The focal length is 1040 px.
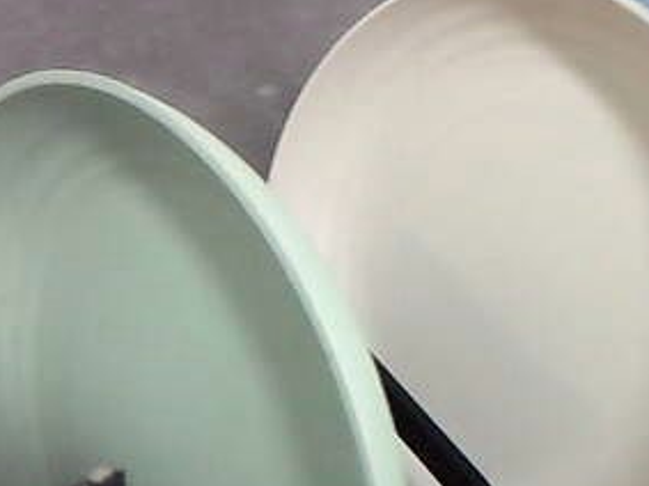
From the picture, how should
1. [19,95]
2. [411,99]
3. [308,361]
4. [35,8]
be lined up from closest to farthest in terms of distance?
[308,361]
[19,95]
[411,99]
[35,8]

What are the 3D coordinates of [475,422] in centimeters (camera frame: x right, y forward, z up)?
(5.2, 35.3, -6.2)

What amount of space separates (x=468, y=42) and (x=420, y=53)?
1.9 cm

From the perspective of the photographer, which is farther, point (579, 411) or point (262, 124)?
point (262, 124)

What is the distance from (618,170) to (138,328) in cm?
15.2

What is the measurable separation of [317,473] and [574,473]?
0.376 ft

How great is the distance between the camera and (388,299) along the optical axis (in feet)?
1.248

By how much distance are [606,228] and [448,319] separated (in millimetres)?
70

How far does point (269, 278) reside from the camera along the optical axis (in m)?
0.253

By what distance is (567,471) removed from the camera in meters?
0.328

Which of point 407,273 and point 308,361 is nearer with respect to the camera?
point 308,361

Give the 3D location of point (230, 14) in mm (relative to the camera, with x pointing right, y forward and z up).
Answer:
(-52, 616, 130)

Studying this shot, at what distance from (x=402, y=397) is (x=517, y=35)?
0.407 feet

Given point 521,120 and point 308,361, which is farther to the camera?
point 521,120

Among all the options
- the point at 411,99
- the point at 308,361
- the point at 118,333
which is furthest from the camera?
the point at 411,99

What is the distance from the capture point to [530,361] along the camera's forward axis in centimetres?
34.1

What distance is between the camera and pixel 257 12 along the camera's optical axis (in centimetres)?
62.0

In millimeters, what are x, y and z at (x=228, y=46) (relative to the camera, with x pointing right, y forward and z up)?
(-52, 594, 108)

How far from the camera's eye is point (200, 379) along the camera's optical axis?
0.288 meters

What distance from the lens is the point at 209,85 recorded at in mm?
568

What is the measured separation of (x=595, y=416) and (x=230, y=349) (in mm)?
122

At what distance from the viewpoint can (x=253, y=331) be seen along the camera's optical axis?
26.7 cm

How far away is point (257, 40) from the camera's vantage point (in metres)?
0.600
